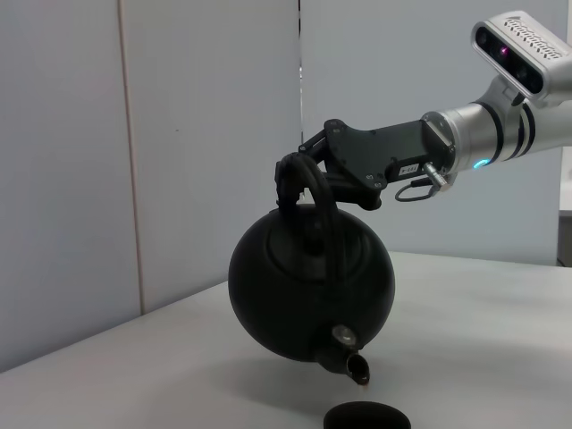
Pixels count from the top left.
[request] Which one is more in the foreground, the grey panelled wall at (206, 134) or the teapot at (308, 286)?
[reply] The nearer one is the teapot.
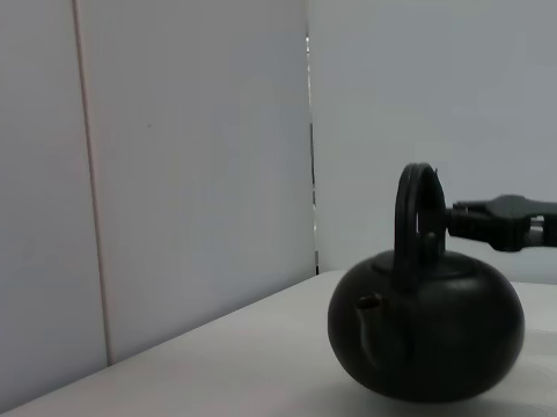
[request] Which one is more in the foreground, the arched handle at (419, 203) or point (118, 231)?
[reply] The nearer one is the arched handle at (419, 203).
